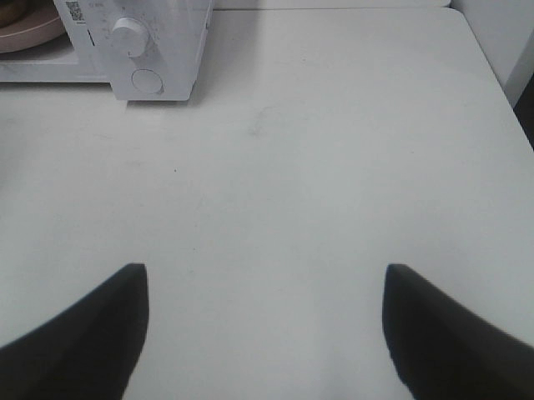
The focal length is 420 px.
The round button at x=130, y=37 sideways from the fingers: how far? left 13 centimeters
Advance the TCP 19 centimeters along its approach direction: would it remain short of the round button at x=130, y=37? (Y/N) Y
